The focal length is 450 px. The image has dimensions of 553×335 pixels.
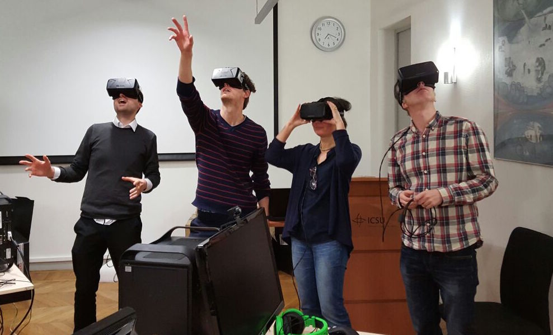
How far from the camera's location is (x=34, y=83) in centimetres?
439

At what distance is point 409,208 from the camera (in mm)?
1957

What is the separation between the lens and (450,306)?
1916 mm

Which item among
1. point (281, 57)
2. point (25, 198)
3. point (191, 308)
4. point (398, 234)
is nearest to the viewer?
point (191, 308)

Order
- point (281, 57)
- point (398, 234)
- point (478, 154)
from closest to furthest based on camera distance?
point (478, 154)
point (398, 234)
point (281, 57)

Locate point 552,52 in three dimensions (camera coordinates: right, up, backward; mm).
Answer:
(1388, 579, -2279)

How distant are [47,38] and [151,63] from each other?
99 centimetres

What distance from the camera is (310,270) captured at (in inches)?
82.2

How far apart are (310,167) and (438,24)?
212 cm

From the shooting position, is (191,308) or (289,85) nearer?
(191,308)

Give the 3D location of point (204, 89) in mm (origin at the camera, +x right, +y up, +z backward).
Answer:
(-746, 807, -4703)

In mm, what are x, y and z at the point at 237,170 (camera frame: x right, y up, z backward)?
(-183, -13, -2104)

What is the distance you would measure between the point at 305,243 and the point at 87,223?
1303 mm

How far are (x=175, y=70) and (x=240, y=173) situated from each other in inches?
112

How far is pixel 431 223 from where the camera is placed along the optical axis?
1920mm

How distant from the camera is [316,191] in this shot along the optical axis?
2.08 meters

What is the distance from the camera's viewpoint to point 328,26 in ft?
15.9

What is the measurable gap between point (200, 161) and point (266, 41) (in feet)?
9.67

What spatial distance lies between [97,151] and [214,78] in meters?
0.98

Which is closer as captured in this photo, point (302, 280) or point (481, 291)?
point (302, 280)

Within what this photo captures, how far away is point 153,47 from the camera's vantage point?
4.57m

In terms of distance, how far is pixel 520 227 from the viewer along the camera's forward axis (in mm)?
2432
